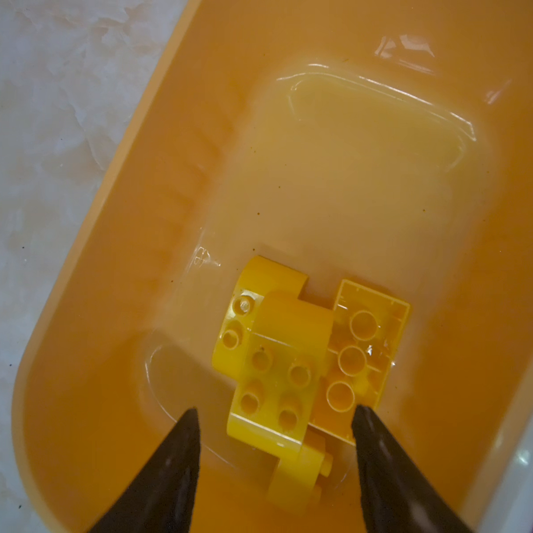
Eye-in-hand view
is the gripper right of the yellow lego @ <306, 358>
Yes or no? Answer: No.
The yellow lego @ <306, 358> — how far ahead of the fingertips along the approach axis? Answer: 2.8 centimetres.
